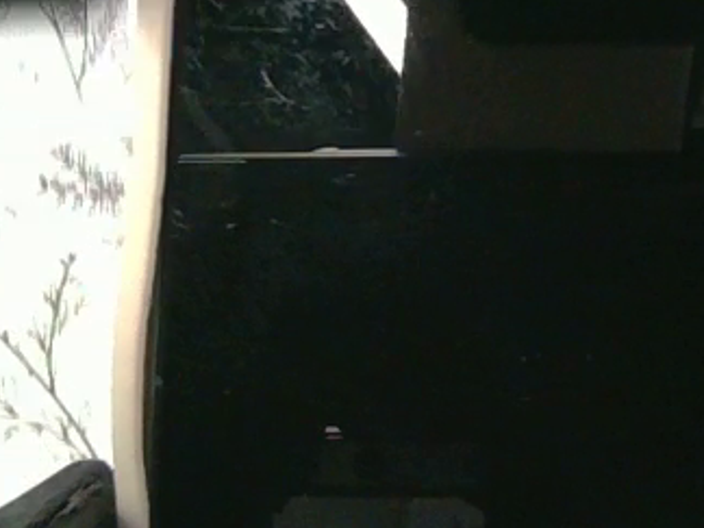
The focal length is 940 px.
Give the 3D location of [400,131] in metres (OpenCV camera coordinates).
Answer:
(0.004, -0.011, 0.076)

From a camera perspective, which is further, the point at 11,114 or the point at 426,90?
the point at 11,114

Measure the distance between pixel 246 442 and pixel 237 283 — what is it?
0.015 metres

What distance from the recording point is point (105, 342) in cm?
20.7

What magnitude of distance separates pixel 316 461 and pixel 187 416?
0.039ft

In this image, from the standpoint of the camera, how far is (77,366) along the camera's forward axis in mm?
206

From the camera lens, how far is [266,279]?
0.267ft

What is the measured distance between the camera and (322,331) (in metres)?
0.083

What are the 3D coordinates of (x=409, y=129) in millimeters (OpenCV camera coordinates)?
(5, -11, 76)

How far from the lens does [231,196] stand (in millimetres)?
79

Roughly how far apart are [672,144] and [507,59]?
0.016m

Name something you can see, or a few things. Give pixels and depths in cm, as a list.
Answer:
- cream phone case [142,187]: 7.9 cm

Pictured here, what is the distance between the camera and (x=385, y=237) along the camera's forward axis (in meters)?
0.080

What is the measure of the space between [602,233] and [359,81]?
25mm

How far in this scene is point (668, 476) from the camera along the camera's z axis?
8.6 centimetres

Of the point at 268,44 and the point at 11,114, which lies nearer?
the point at 268,44

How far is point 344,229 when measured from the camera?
0.261 ft
